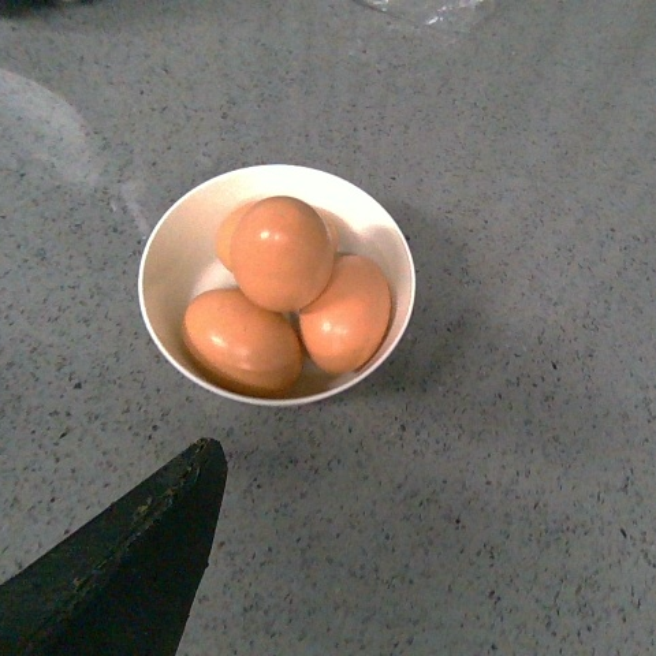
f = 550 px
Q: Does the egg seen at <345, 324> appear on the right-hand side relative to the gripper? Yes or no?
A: no
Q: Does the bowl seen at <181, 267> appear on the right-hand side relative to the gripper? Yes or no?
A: no
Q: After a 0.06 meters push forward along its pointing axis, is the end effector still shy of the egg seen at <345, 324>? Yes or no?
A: yes
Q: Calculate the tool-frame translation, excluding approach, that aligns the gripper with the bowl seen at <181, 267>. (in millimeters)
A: Move the gripper 106 millimeters left and 29 millimeters down.
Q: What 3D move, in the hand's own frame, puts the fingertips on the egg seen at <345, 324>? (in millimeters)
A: The TCP reaches the egg seen at <345, 324> after a tool-frame translation of 29 millimeters left, 44 millimeters down and 129 millimeters forward.
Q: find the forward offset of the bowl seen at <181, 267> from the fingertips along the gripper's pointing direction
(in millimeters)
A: I'd say 156 millimeters.
